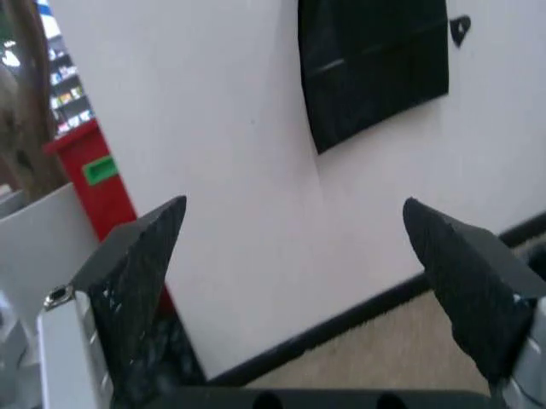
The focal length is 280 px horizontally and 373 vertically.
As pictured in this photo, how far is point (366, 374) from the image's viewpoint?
666 mm

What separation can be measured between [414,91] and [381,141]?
9.8 cm

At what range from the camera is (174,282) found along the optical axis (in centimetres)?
63.0

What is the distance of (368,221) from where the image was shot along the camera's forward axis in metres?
0.680

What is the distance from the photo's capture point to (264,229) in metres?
0.633

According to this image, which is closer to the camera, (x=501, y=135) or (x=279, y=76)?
(x=279, y=76)

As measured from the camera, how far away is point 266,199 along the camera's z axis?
0.612 metres

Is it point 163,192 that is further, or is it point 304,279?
point 304,279

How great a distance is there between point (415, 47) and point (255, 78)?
1.066 feet

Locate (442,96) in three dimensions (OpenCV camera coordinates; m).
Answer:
(0.364, -0.178, 0.585)

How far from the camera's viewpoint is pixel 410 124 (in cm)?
62.3

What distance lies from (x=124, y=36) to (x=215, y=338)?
536 mm

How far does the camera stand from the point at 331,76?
52.9 centimetres

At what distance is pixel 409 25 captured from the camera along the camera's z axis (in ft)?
1.751

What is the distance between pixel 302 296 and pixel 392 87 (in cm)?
42.3

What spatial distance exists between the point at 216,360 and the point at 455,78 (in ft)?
2.510

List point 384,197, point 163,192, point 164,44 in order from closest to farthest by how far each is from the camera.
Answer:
point 164,44 < point 163,192 < point 384,197

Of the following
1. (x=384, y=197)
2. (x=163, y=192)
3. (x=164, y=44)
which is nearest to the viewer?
(x=164, y=44)

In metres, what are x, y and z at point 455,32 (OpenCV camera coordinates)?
(0.391, -0.279, 0.580)

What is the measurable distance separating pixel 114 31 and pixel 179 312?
1.499ft

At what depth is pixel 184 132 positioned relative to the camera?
53.8cm

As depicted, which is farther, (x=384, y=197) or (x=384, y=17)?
(x=384, y=197)

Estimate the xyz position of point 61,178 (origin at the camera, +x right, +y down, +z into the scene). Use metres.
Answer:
(-0.607, -0.064, 0.791)
